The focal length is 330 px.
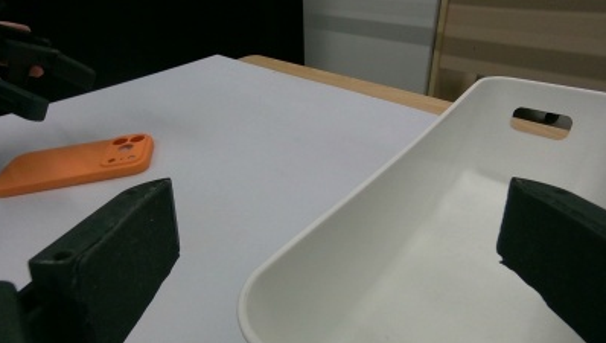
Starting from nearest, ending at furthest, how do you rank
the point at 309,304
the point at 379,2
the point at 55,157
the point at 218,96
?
the point at 309,304
the point at 55,157
the point at 218,96
the point at 379,2

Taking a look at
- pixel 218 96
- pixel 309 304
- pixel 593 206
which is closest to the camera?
pixel 593 206

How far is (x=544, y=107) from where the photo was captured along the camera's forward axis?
24.9 cm

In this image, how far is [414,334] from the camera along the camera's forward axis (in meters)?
0.191

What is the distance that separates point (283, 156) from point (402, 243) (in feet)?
0.569

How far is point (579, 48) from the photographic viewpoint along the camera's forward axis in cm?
110.1

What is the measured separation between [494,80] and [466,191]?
96mm

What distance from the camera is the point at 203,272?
0.243 meters

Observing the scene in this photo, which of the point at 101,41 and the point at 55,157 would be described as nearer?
the point at 55,157

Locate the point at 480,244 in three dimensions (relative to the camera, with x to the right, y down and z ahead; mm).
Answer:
(131, 54, 242)

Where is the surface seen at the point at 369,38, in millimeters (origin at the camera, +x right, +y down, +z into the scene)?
(318, -635, 1571)

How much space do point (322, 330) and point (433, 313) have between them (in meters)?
0.072

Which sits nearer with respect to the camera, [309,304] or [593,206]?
[593,206]

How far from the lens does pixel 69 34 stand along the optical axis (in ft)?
3.313

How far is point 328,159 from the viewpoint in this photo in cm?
35.5

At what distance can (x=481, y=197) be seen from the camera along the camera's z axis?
28.3 centimetres

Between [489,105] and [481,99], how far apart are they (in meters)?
0.012

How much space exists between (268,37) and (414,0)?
0.665m

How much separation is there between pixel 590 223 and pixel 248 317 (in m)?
0.096

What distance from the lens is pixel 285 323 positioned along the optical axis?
0.148 metres

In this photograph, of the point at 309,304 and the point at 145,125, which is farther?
the point at 145,125

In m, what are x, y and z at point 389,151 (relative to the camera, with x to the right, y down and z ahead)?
(0.094, -0.022, 0.360)

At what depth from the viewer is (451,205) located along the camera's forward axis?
279 millimetres
